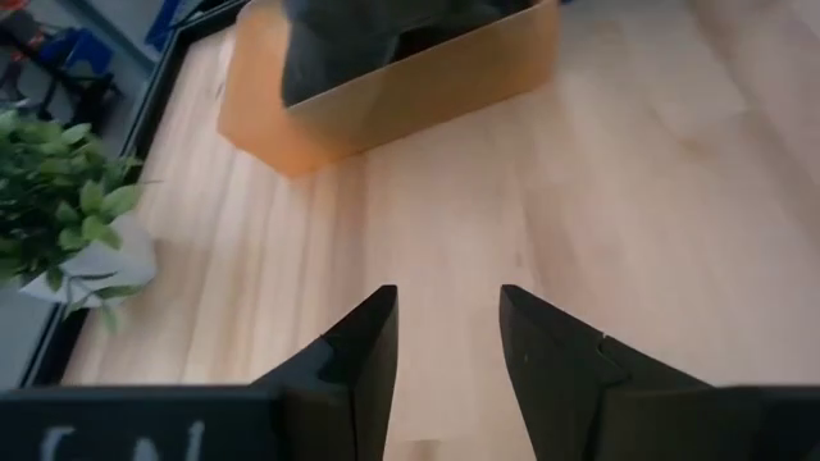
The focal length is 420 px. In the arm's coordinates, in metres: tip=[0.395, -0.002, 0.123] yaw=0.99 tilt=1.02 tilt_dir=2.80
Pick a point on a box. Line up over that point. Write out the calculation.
Box: pixel (491, 64)
Going straight down, the gripper lands at: (526, 410)
Gap right in the image ≈ 0.018 m, after correcting for the viewing angle (in raw pixels, the point is left of the landing spot)
Gap up in the image ≈ 0.207 m
Image right, in the arm's axes = (cos(yaw), sin(yaw)) = (cos(0.99), sin(0.99)) = (0.549, 0.836)
Image up, in the arm's axes = (-sin(yaw), cos(yaw)) = (-0.836, 0.549)
Move = gap right × image right + gap up × image up = 0.018 × (0.549, 0.836) + 0.207 × (-0.836, 0.549) = (-0.163, 0.129) m
Goal = tip + move = (0.395, -0.002) + (-0.163, 0.129) = (0.232, 0.127) m
Length of the move = √((-0.163)² + 0.129²) = 0.208 m
Lined up before the move (within 0.02 m)? 0.208 ≥ 0.02, so no
